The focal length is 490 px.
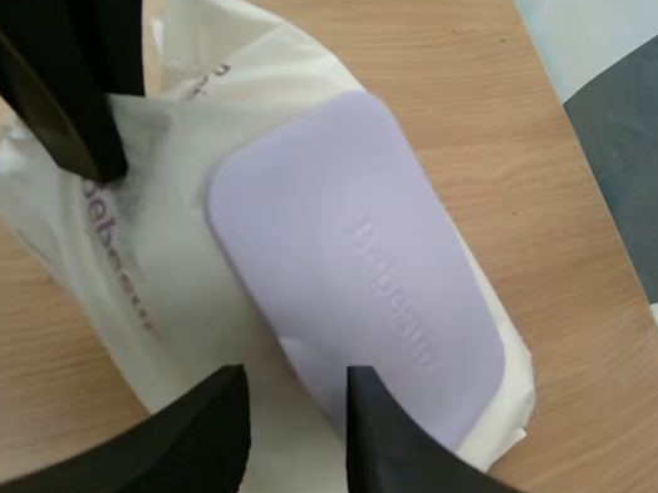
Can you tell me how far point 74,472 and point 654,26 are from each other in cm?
35.8

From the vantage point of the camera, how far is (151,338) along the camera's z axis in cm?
13.1

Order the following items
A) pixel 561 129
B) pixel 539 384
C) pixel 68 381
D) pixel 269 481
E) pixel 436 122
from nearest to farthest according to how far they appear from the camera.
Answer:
1. pixel 269 481
2. pixel 68 381
3. pixel 539 384
4. pixel 436 122
5. pixel 561 129

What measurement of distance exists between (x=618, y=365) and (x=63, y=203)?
29.8 cm

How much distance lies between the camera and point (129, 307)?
13.1cm

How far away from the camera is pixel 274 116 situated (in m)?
0.124

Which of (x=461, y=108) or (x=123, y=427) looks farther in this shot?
(x=461, y=108)

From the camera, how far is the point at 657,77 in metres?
0.287

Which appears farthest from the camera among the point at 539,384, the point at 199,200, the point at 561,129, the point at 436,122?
the point at 561,129

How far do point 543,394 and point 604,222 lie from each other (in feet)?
0.438

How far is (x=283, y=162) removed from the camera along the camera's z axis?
0.121 metres

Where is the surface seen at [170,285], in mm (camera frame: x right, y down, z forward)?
(-38, 9, 119)

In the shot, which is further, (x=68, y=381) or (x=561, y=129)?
(x=561, y=129)

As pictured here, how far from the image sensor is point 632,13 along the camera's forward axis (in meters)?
0.293

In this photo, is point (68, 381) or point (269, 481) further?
point (68, 381)

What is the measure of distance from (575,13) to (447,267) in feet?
0.905

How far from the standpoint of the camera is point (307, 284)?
121mm

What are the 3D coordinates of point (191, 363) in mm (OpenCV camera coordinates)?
(-35, 30, 127)

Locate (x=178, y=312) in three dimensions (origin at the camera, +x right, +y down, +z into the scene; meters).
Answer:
(-0.037, 0.016, 0.122)

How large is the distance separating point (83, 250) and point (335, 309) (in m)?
0.069

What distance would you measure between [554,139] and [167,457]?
0.330 meters

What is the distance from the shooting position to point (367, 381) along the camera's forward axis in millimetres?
102

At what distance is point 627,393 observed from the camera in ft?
0.907
